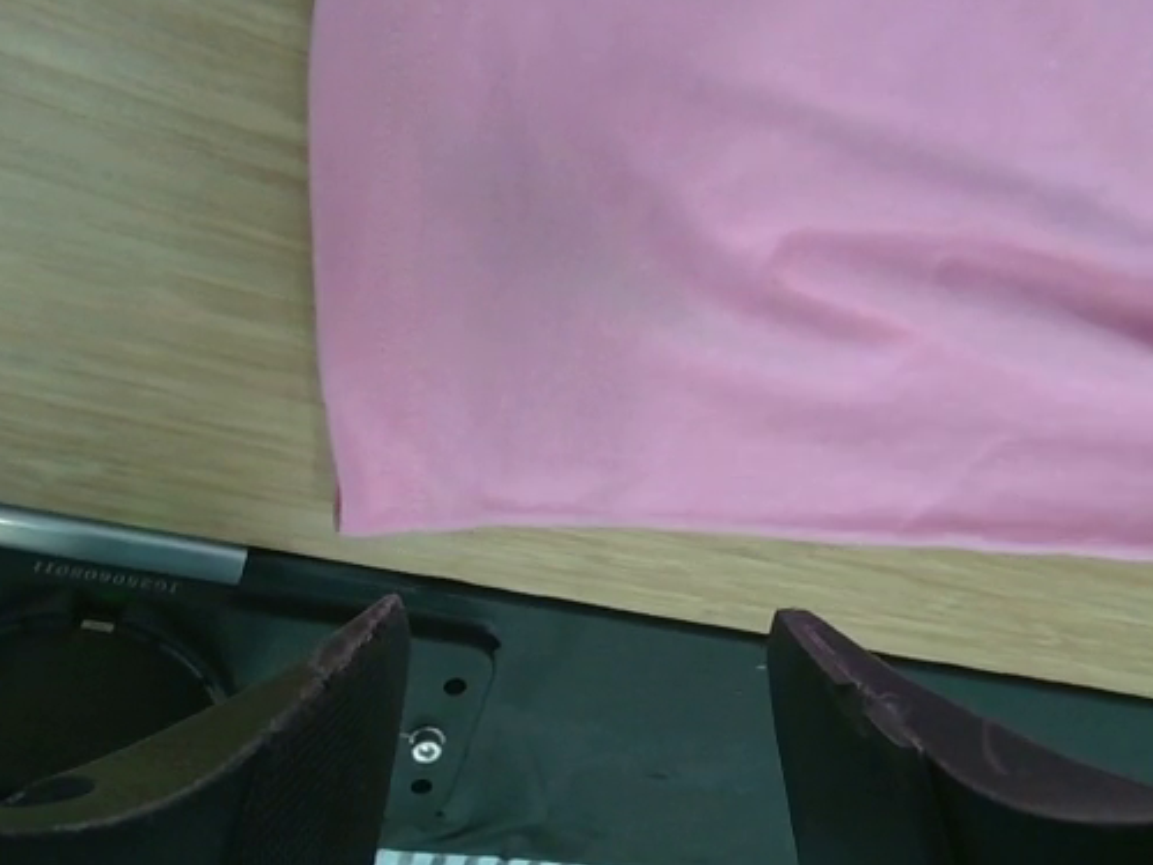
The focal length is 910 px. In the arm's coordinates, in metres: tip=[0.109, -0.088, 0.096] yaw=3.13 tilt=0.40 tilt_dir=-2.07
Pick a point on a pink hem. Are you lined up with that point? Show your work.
Pink hem: pixel (798, 503)
Where the gripper would land: (526, 413)
Error right in the image ≈ 0.075 m
Error up in the image ≈ -0.033 m
Image right, in the arm's axes = (cos(yaw), sin(yaw)) = (cos(3.13), sin(3.13)) = (-1.000, 0.012)
Image up, in the arm's axes = (-sin(yaw), cos(yaw)) = (-0.012, -1.000)
Move = error right * image right + error up * image up = 0.075 * (-1.000, 0.012) + (-0.033) * (-0.012, -1.000) = (-0.075, 0.034) m
New position = tip + move = (0.109, -0.088) + (-0.075, 0.034) = (0.034, -0.054) m
Length of the move = sqrt((-0.075)^2 + 0.034^2) = 0.082 m
Lined up (within 0.02 m)? 0.082 >= 0.02, so no
